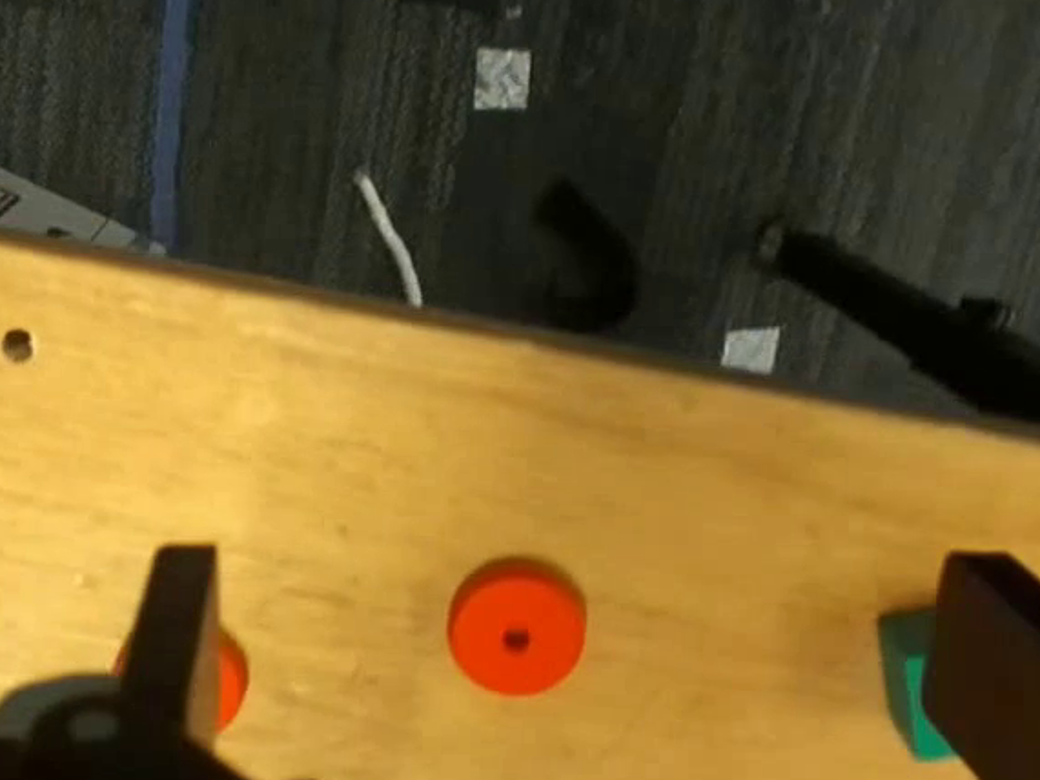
check: width of the red disc seen at (x=514, y=620) < 3 in? Reply YES or NO. YES
Depth of the red disc seen at (x=514, y=620) from the viewer? Roughly 14.2 in
